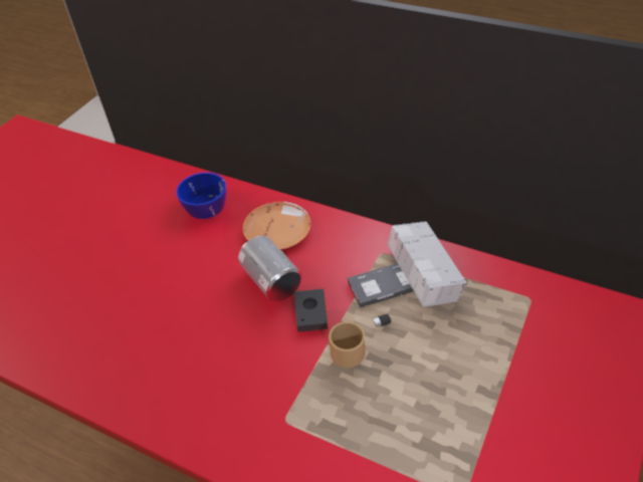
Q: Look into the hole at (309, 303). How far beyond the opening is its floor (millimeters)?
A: 10 mm
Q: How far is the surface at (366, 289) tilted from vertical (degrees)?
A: 90 degrees
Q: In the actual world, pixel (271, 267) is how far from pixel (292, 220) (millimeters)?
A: 203 mm
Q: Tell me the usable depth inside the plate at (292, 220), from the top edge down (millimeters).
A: 11 mm
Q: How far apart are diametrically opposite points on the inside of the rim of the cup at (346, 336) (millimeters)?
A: 52 mm
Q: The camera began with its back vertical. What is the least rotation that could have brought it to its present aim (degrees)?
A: 46 degrees
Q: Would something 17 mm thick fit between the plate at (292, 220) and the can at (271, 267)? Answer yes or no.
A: No
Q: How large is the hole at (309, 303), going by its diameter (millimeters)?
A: 27 mm
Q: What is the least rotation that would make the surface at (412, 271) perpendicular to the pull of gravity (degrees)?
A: 77 degrees
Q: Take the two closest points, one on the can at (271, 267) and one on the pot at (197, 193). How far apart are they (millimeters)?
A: 160 mm
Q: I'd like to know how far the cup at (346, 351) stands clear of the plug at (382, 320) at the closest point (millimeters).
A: 41 mm
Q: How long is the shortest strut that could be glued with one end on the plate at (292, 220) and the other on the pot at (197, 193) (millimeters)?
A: 62 mm
